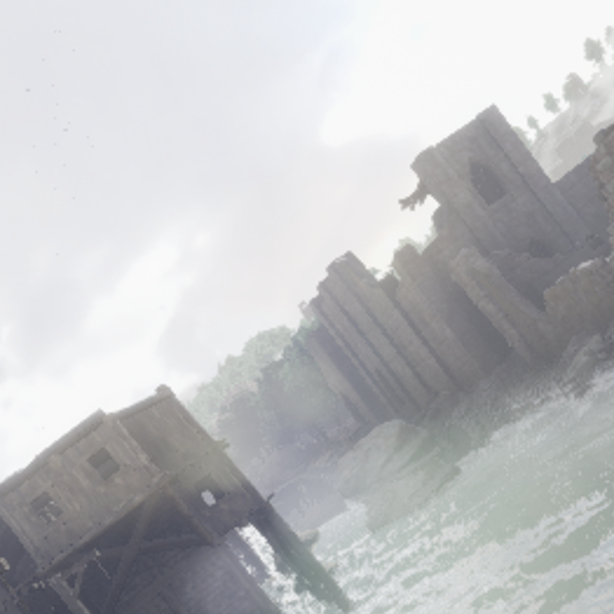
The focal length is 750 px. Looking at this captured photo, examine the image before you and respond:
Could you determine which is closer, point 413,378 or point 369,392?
point 413,378

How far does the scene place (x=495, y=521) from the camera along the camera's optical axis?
23366mm

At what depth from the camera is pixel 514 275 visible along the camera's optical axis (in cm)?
4187

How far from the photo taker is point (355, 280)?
54.8m

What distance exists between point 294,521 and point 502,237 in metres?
29.5

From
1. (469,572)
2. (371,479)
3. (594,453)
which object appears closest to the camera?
(469,572)

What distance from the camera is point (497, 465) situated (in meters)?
31.3

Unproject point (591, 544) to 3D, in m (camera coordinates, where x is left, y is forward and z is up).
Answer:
(-6.34, 16.19, -5.29)

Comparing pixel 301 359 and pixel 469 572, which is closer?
pixel 469 572

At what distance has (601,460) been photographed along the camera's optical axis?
2218 centimetres

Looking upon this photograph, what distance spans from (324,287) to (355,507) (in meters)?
19.7

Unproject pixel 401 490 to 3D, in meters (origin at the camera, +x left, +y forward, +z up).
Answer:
(-5.43, 41.82, -10.55)

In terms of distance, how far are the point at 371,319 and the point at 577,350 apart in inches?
845

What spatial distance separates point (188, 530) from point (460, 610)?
1149cm

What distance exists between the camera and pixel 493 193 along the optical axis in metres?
52.9

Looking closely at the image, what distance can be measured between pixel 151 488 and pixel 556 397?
19.1 meters

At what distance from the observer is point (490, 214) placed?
1886 inches

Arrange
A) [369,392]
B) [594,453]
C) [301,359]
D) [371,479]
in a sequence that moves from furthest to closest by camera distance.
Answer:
[301,359], [369,392], [371,479], [594,453]

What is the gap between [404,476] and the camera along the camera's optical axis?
4265 centimetres

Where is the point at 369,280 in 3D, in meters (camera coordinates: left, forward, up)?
(-4.21, 53.50, 1.44)

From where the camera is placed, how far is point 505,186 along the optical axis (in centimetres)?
4885

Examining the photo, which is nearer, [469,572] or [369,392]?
[469,572]

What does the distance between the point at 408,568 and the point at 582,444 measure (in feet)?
23.5
